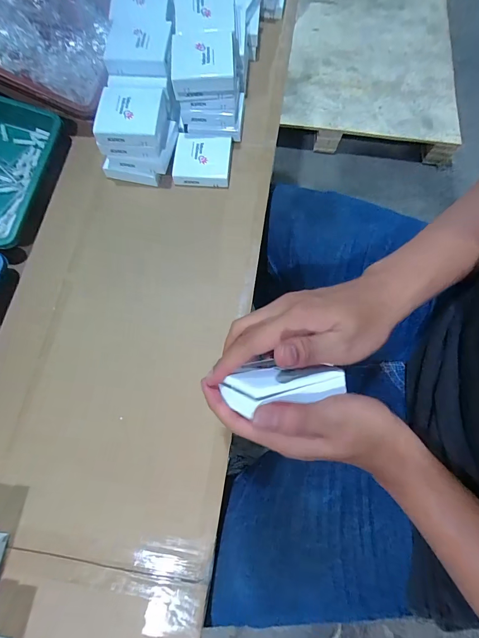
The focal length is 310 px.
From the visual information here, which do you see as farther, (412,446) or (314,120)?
(314,120)

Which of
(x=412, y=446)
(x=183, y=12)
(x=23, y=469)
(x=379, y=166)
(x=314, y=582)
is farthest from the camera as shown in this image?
(x=379, y=166)

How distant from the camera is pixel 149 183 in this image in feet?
1.594

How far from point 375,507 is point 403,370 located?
0.146 metres

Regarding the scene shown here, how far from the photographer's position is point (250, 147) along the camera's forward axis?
516 millimetres

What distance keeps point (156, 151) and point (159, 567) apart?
528 millimetres

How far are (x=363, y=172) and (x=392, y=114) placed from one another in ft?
0.800

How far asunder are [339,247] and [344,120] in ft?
3.914

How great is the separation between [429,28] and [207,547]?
2.341m

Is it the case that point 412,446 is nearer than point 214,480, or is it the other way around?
point 412,446

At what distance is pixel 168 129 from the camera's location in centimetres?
47.7

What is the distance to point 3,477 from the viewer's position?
37.9cm

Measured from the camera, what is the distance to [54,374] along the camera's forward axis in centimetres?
39.4

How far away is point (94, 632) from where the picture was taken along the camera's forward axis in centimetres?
33.9

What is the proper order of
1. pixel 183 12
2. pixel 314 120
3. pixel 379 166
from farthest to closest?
pixel 379 166 > pixel 314 120 > pixel 183 12

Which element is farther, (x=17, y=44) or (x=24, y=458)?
(x=17, y=44)

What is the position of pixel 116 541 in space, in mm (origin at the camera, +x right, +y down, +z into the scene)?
(-142, 256, 360)

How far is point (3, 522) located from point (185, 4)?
28.21 inches

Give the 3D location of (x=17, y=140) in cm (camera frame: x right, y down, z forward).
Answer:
(-34.4, -27.6, 48.4)

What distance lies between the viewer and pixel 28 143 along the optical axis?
0.488 metres

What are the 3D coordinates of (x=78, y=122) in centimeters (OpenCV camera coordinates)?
(-26.3, -32.0, 51.1)

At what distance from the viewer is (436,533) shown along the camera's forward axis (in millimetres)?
249

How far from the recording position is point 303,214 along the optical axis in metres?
0.492
